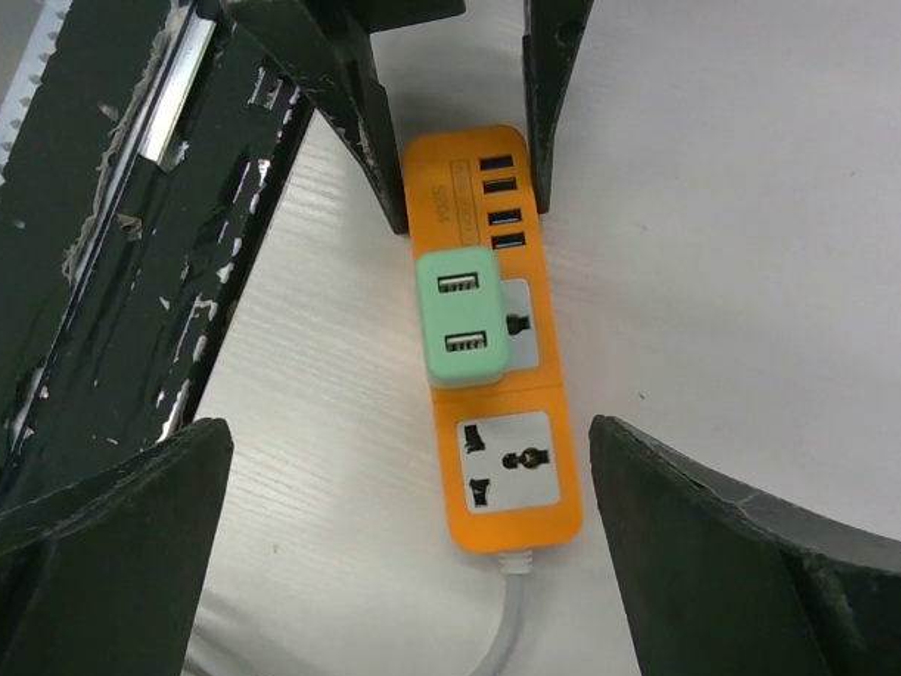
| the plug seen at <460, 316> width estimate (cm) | 2.5 |
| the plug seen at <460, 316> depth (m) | 0.190 |
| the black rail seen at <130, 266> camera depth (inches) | 10.8 |
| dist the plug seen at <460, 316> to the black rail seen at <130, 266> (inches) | 6.4 |
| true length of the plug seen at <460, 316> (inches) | 1.6 |
